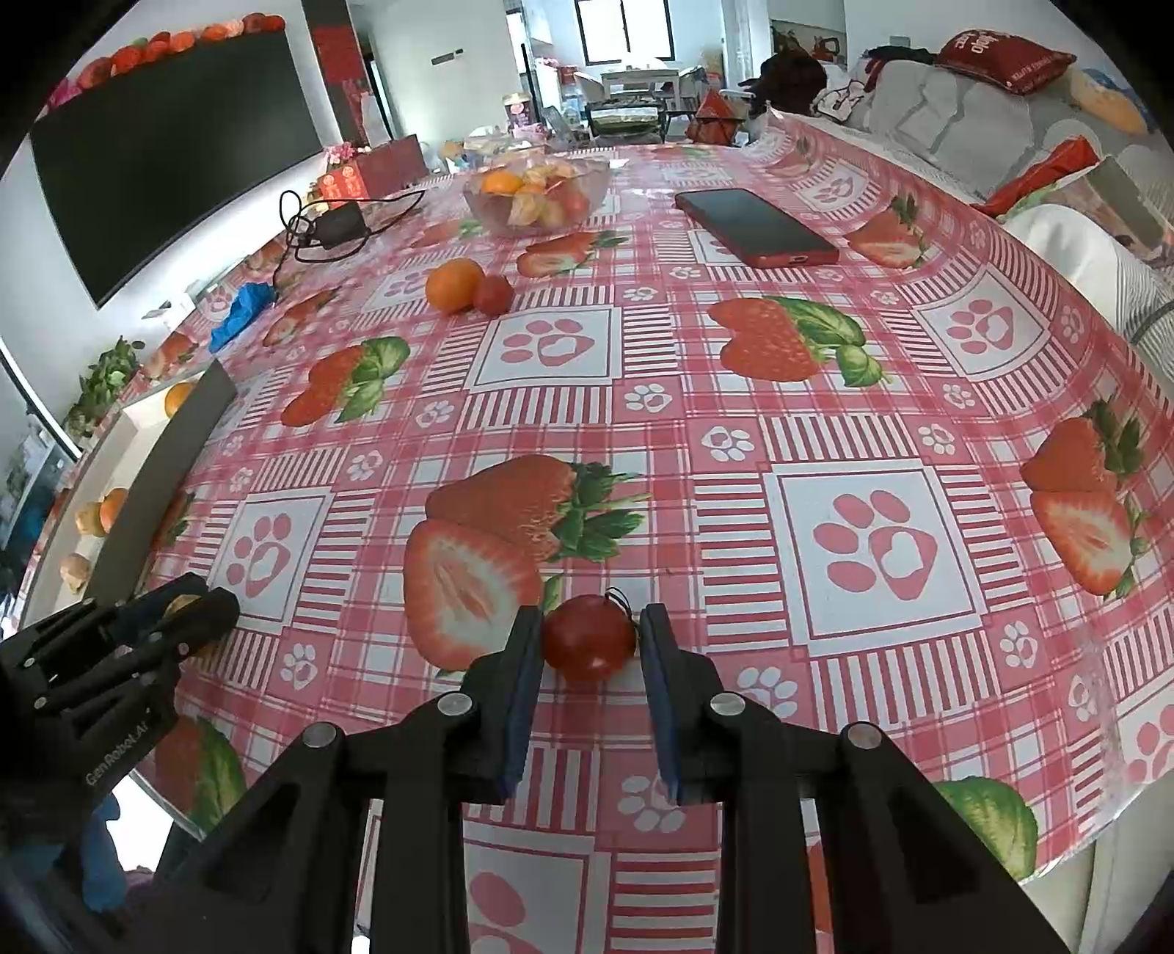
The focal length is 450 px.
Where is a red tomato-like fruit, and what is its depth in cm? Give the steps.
Location: (588, 637)
Opposite edges: (588, 594), (588, 681)
Span in pixels = 681 - 594 = 87 px
True span: about 2.3 cm
Distance = focal length * true span / span in pixels = 450 * 2.3 / 87 = 11.9 cm
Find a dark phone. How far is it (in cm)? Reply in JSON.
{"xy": [760, 233], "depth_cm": 26.5}
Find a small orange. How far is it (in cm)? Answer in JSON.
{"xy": [450, 286], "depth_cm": 23.6}
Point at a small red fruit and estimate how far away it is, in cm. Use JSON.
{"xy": [495, 293], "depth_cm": 23.5}
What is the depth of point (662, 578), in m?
0.137
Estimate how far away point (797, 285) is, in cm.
23.3
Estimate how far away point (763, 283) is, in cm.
23.8
